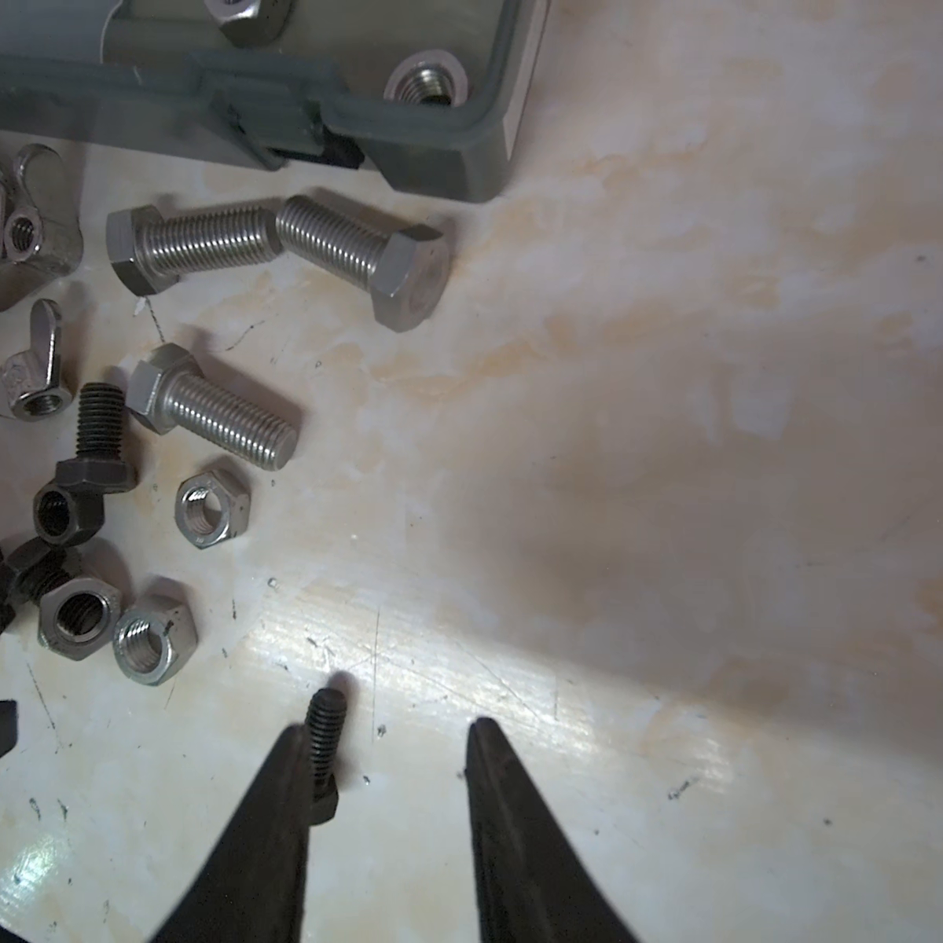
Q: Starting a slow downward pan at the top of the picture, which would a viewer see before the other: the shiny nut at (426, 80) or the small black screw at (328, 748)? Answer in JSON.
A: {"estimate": "the shiny nut"}
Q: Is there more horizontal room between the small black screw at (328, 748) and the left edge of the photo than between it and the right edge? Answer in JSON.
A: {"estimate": "no"}
